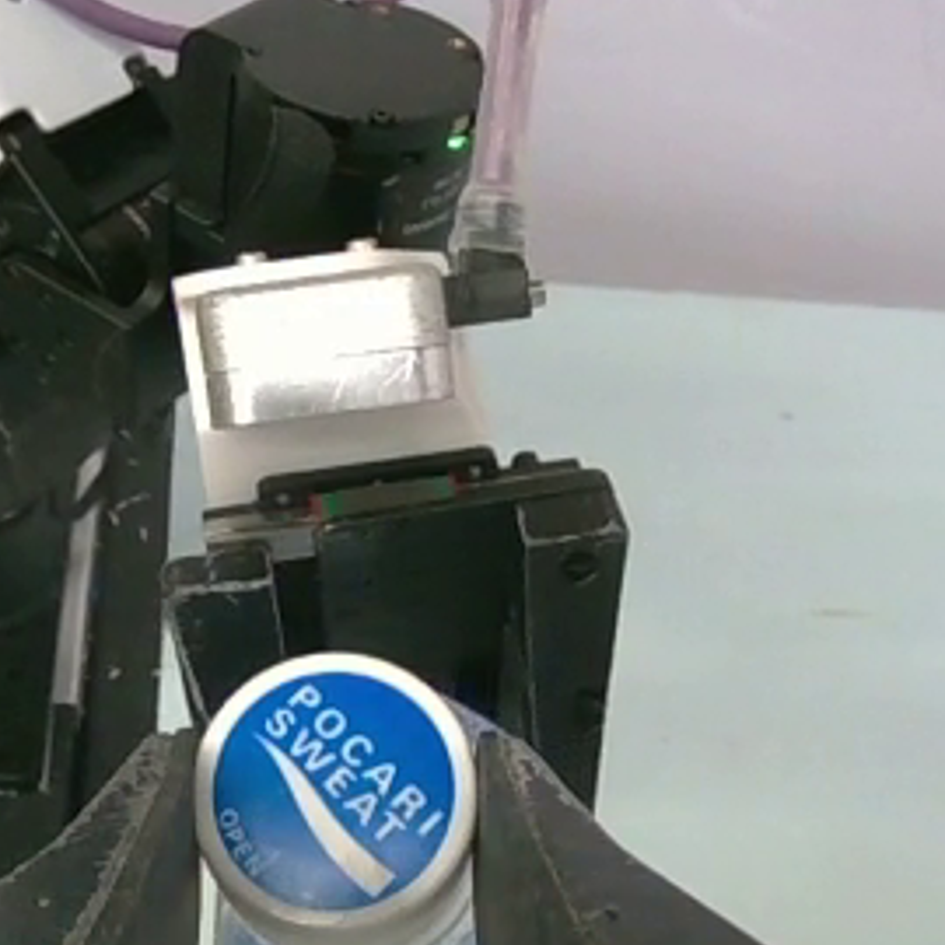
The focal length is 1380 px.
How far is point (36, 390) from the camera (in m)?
0.48
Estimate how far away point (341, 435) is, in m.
0.27
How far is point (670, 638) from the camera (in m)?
0.62
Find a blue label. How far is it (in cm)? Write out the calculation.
Position in the image: (330, 775)
Edge pixels: (215, 791), (456, 791)
Apparent size = 456 − 215 = 241 px
Physical size ≈ 2.3 cm
Depth = focal length × physical size / apparent size = 1380 × 2.3 / 241 = 13.2 cm
